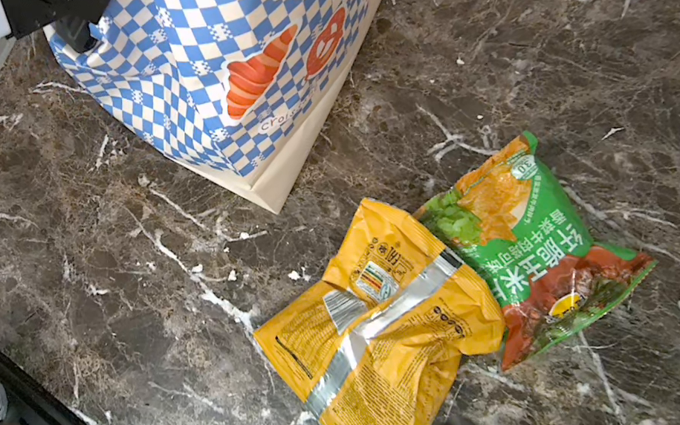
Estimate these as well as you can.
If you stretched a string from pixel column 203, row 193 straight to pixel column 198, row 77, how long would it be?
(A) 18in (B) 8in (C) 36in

(B)

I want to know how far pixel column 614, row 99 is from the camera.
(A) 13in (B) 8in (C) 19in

(C)

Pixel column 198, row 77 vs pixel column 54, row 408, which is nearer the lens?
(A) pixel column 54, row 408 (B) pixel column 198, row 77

(B)

